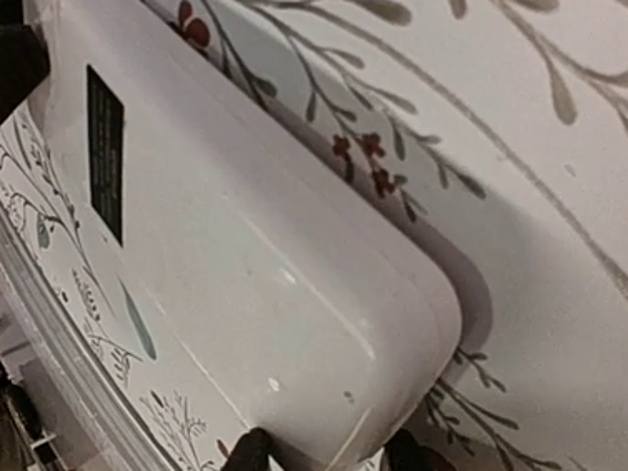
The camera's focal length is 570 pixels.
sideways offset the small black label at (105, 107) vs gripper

4.1 centimeters to the left

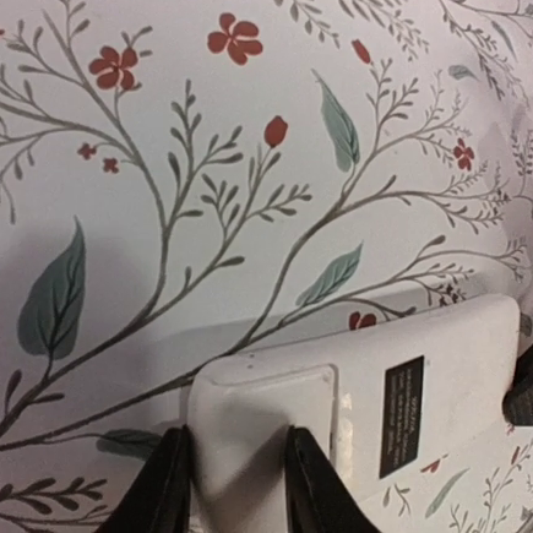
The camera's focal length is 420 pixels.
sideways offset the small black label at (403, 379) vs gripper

4.6 centimeters to the right

